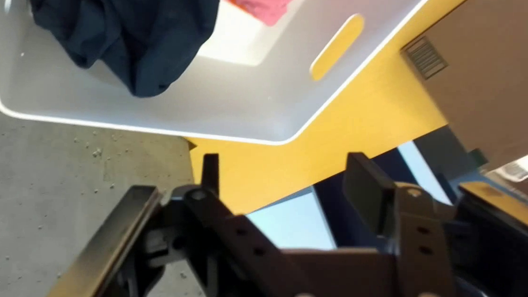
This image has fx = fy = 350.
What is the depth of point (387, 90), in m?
0.716
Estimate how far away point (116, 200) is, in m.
0.488
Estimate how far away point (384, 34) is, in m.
0.376
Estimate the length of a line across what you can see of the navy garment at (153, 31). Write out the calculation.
Real size: about 18.8 cm
Opposite edges: (51, 31), (212, 31)
Size in pixels = 212 - 51 = 161 px
